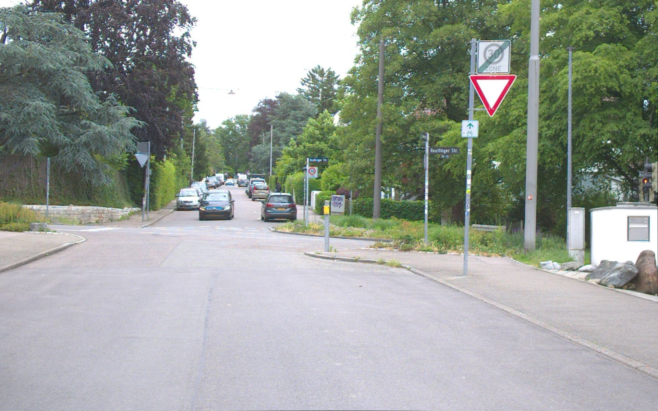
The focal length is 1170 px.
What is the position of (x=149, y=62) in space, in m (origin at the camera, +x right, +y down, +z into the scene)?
(-11.21, -8.74, 74.40)

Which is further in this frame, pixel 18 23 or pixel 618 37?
pixel 18 23

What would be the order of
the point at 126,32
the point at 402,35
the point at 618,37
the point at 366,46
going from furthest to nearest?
1. the point at 126,32
2. the point at 366,46
3. the point at 402,35
4. the point at 618,37

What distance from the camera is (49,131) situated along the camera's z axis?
53.4 m

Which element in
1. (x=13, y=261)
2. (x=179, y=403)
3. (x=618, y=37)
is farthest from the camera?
(x=618, y=37)

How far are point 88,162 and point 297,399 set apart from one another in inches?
2012

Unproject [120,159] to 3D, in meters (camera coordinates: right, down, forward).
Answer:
(-11.45, -2.33, 65.23)

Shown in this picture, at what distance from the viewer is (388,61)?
192 ft

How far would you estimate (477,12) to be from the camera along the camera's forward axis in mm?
56989

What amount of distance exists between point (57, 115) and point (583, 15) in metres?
24.0

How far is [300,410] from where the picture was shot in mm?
8119

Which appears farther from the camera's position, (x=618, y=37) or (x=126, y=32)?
(x=126, y=32)

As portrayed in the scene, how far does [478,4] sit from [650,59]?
15.8 m

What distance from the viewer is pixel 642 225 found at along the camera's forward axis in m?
22.2

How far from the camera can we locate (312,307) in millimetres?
15266

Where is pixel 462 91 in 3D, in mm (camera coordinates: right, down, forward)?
(6837, -5490, 58998)

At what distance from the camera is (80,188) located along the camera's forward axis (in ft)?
188

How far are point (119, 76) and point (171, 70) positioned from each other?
401 centimetres

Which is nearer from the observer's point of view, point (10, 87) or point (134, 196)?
point (10, 87)

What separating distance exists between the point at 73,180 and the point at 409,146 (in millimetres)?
16447

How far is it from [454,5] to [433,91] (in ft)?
19.3

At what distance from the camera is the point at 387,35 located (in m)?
58.5

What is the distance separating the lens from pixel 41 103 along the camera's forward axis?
52.4 m
